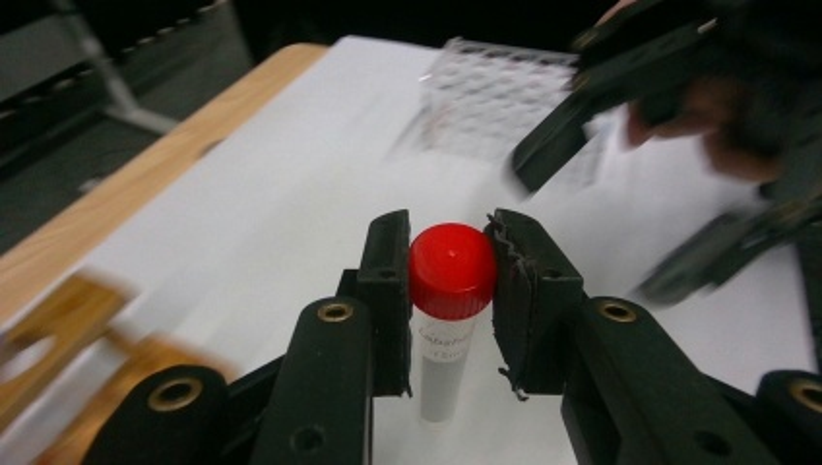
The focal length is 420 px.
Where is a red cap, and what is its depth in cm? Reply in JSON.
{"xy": [452, 264], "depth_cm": 9.5}
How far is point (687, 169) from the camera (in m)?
0.36
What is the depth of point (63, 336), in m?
0.19
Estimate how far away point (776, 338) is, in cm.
26.0
